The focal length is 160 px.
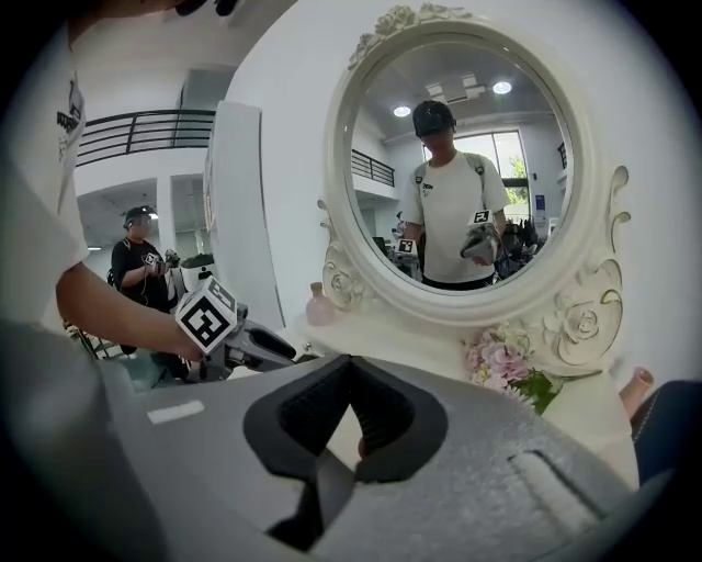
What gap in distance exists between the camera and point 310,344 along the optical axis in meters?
0.413

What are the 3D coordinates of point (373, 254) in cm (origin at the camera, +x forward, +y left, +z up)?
(38.3, -5.3, 5.1)

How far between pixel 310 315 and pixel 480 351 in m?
0.375

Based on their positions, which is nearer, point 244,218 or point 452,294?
point 452,294

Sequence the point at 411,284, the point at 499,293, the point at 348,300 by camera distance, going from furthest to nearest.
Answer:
the point at 348,300 → the point at 411,284 → the point at 499,293

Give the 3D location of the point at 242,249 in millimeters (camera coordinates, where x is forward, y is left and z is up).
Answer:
(753, 548, 134)

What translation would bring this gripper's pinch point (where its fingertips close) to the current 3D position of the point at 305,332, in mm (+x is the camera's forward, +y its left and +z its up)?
(289, 106, -88)

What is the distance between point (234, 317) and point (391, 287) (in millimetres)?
281

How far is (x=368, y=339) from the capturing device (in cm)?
34.6

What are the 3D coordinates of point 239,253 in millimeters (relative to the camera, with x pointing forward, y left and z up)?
(741, 558, 116)

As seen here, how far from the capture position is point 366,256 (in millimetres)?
374

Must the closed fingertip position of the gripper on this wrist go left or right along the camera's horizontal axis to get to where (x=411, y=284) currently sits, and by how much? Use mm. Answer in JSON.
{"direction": "right", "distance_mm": 135}

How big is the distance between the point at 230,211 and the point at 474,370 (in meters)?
1.017

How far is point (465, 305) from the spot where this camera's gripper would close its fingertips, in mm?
243

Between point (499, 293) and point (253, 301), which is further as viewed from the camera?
point (253, 301)

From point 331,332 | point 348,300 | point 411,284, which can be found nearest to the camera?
point 411,284

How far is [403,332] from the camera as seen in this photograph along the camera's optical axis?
1.167ft

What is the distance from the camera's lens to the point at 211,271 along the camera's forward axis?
1821 millimetres

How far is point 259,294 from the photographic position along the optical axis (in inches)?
33.54

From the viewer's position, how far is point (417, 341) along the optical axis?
1.031ft

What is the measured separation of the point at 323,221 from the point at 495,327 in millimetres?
446

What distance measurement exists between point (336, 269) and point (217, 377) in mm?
354

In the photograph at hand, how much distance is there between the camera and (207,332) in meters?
0.172

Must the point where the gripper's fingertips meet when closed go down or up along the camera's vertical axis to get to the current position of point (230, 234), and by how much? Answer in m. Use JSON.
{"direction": "up", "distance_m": 0.256}

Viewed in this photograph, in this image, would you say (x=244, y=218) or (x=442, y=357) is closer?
(x=442, y=357)

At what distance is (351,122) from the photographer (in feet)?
1.088

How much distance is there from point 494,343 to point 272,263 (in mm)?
964
